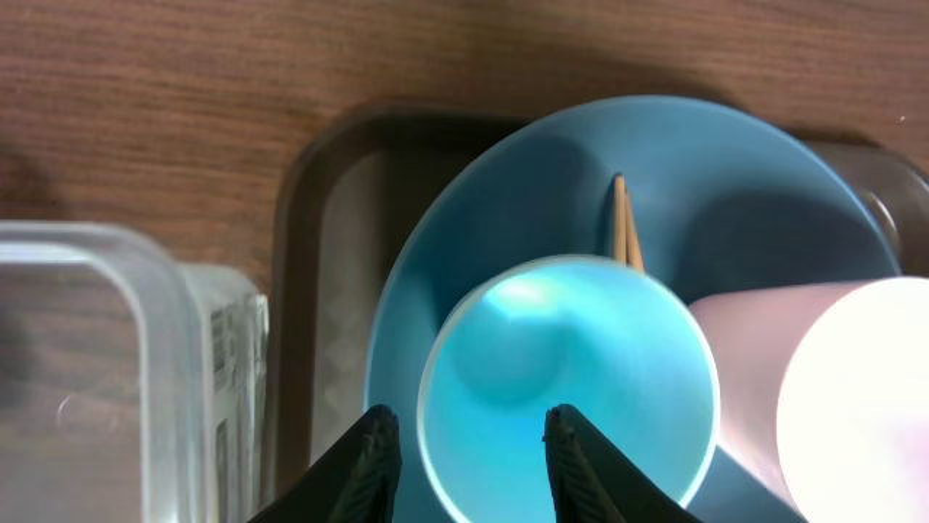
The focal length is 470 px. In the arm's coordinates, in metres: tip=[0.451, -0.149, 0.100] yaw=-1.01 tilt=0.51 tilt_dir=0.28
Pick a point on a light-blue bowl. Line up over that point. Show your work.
Light-blue bowl: pixel (752, 220)
Spot straight below the gripper: (433, 364)
Gap right in the image ≈ 0.131 m
Gap up in the image ≈ 0.055 m
Image right, in the arm's axes = (cos(yaw), sin(yaw)) = (cos(-1.01), sin(-1.01)) = (0.532, -0.847)
Image up, in the arm's axes = (-sin(yaw), cos(yaw)) = (0.847, 0.532)
Move = gap right × image right + gap up × image up = 0.131 × (0.532, -0.847) + 0.055 × (0.847, 0.532) = (0.116, -0.082) m
Target = tip + move = (0.451, -0.149) + (0.116, -0.082) = (0.567, -0.231) m
Distance to move = √(0.116² + (-0.082)²) = 0.142 m
Lined up already (within 0.02 m)? 0.142 ≥ 0.02, so no
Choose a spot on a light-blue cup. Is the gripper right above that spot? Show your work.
Light-blue cup: pixel (572, 333)
Spot straight below the gripper: (433, 364)
Gap right in the image ≈ 0.056 m
Gap up in the image ≈ 0.008 m
Image right, in the arm's axes = (cos(yaw), sin(yaw)) = (cos(-1.01), sin(-1.01)) = (0.532, -0.847)
Image up, in the arm's axes = (-sin(yaw), cos(yaw)) = (0.847, 0.532)
Move = gap right × image right + gap up × image up = 0.056 × (0.532, -0.847) + 0.008 × (0.847, 0.532) = (0.037, -0.043) m
Target = tip + move = (0.451, -0.149) + (0.037, -0.043) = (0.488, -0.192) m
Distance to move = √(0.037² + (-0.043)²) = 0.057 m
Lined up (within 0.02 m)? 0.057 ≥ 0.02, so no
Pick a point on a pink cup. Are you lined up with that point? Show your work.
Pink cup: pixel (820, 346)
Spot straight below the gripper: (433, 364)
Gap right in the image ≈ 0.098 m
Gap up in the image ≈ 0.013 m
Image right, in the arm's axes = (cos(yaw), sin(yaw)) = (cos(-1.01), sin(-1.01)) = (0.532, -0.847)
Image up, in the arm's axes = (-sin(yaw), cos(yaw)) = (0.847, 0.532)
Move = gap right × image right + gap up × image up = 0.098 × (0.532, -0.847) + 0.013 × (0.847, 0.532) = (0.063, -0.076) m
Target = tip + move = (0.451, -0.149) + (0.063, -0.076) = (0.514, -0.225) m
Distance to move = √(0.063² + (-0.076)²) = 0.099 m
Lined up (within 0.02 m)? 0.099 ≥ 0.02, so no
